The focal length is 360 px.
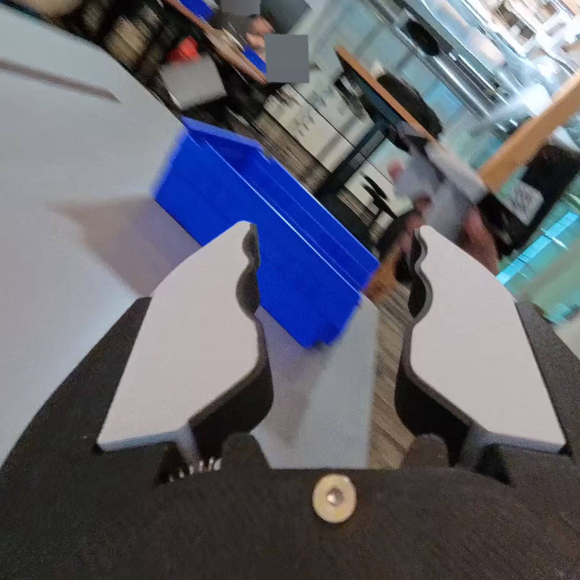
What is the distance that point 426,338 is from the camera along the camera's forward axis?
0.078m

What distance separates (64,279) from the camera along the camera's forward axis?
0.298 m

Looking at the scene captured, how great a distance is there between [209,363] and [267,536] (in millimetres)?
35

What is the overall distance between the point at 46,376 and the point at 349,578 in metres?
0.245

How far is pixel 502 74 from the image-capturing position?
4.148 meters

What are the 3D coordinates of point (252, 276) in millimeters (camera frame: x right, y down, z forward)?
(-9, -5, 102)

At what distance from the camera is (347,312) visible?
40.9cm

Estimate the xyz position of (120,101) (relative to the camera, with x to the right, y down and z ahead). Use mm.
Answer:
(-269, -319, 613)

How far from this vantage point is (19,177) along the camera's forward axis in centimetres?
34.1

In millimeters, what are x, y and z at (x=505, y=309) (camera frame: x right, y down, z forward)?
(53, 4, 82)

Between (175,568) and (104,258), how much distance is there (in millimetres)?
330

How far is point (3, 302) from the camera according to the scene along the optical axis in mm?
257

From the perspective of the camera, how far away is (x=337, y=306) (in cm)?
41.2

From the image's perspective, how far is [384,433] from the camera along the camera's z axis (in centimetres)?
185.1

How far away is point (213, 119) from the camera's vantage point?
3.742 m
